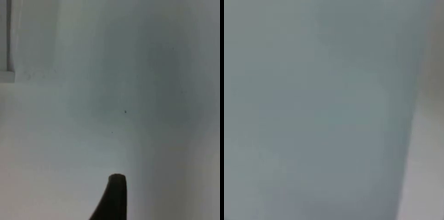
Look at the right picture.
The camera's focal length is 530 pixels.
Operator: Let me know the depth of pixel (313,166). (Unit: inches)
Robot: 9.4 inches or so.
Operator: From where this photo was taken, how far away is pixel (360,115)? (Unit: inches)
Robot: Approximately 8.7 inches.
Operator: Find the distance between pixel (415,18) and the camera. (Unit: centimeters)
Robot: Around 19.8 centimeters.
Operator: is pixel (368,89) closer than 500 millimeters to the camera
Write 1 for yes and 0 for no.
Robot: 1
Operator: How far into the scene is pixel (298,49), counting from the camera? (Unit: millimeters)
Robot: Estimated at 235 millimeters.
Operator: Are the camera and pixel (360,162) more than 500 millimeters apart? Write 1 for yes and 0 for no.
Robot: 0
